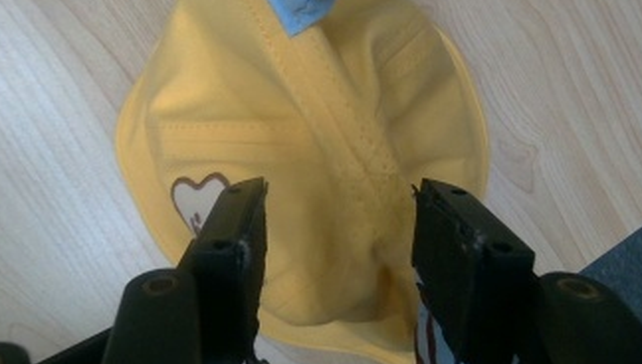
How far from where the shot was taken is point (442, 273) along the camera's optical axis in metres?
0.088

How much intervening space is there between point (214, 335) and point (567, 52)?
277mm

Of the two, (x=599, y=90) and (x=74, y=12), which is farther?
(x=599, y=90)

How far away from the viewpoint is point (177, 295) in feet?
0.217

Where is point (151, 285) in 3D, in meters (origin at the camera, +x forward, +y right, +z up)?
(0.069, -0.028, -0.017)

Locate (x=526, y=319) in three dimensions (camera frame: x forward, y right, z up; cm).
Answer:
(7.4, 3.5, -2.3)

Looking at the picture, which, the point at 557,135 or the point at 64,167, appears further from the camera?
the point at 557,135

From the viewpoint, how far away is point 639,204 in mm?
285

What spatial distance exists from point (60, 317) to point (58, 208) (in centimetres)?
6.0

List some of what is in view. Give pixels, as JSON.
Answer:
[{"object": "hat", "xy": [325, 177]}]

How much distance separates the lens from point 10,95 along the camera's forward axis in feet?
0.702

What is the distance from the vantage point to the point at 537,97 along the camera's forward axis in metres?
0.268

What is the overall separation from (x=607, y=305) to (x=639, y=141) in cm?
27.0

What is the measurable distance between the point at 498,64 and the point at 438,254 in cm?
20.8

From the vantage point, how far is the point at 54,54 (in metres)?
0.217

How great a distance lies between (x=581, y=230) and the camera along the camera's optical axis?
0.279m

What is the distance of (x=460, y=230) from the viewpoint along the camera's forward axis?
83mm

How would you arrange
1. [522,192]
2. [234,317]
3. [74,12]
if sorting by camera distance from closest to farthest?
[234,317] → [74,12] → [522,192]
